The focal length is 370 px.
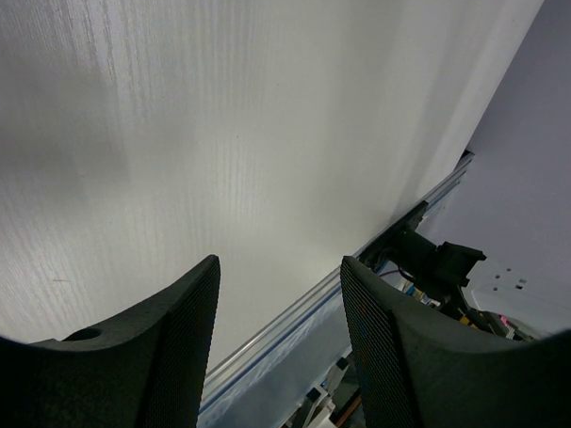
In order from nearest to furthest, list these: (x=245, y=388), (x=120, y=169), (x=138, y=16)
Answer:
(x=138, y=16) < (x=120, y=169) < (x=245, y=388)

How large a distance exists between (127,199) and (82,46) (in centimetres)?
7.1

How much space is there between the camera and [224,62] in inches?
6.80

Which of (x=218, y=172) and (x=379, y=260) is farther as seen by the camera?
(x=379, y=260)

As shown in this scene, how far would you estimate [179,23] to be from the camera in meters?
0.146

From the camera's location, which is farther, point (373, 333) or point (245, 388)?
point (245, 388)

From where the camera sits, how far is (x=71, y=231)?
0.529 ft

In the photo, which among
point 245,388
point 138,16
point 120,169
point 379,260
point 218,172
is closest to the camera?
point 138,16

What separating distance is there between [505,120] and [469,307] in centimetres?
40.1

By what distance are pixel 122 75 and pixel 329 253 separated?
33.1 centimetres

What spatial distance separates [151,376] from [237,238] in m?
0.196

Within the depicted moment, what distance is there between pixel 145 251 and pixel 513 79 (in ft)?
2.359

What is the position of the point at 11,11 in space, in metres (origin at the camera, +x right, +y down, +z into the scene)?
(-0.079, -0.059, 0.107)

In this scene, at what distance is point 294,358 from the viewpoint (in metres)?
0.588

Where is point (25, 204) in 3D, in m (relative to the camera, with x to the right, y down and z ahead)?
(-0.099, -0.004, 0.140)

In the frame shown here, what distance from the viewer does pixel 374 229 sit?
525mm

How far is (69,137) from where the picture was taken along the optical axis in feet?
0.454

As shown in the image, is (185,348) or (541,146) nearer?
(185,348)

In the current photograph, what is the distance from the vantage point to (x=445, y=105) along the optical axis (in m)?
0.453

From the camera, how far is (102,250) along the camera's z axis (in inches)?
7.08

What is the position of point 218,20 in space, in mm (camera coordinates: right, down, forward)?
(-29, -83, 158)

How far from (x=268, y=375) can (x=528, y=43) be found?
68.6cm

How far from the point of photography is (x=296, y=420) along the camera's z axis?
0.948m
